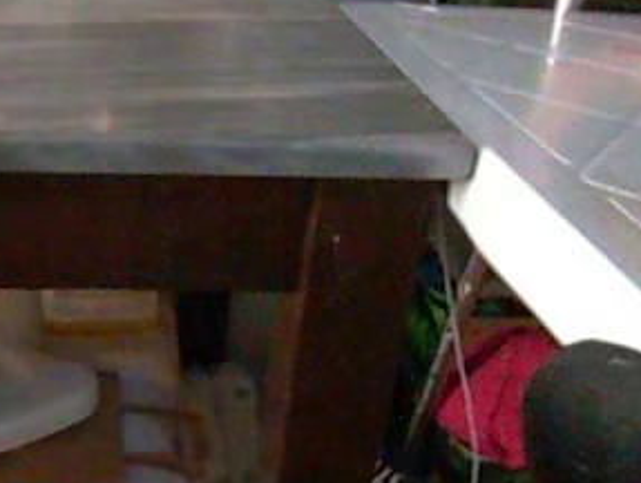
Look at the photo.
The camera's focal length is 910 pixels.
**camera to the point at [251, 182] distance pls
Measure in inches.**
17.8 inches.

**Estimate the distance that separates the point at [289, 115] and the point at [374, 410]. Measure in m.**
0.178 meters.

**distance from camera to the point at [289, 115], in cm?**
45.2 centimeters.

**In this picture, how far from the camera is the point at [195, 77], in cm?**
49.1 centimeters.

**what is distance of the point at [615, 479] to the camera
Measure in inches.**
3.4 inches.

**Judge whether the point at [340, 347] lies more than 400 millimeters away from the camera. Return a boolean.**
True

